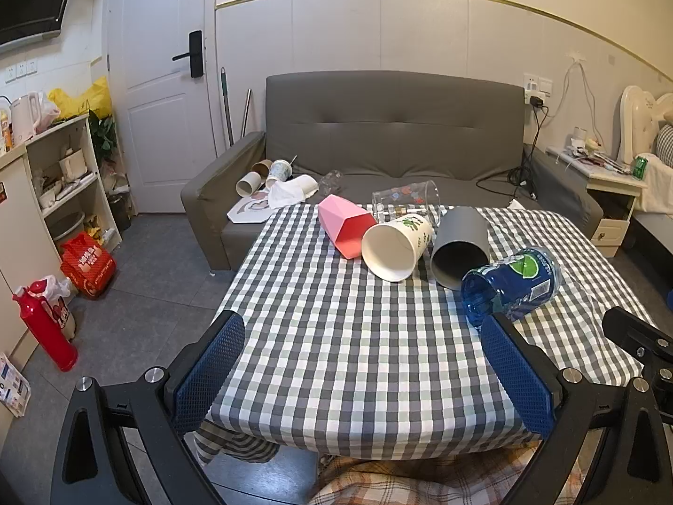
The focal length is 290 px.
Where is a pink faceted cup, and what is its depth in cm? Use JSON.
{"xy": [346, 226], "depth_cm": 36.2}
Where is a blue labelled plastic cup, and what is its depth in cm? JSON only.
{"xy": [511, 283], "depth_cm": 25.1}
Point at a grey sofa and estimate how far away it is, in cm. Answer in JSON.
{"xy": [396, 135], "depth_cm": 116.2}
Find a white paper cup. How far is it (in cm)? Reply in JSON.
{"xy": [396, 245], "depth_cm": 33.4}
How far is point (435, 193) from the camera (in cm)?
42.2
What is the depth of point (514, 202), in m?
0.907
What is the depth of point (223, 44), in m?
1.073
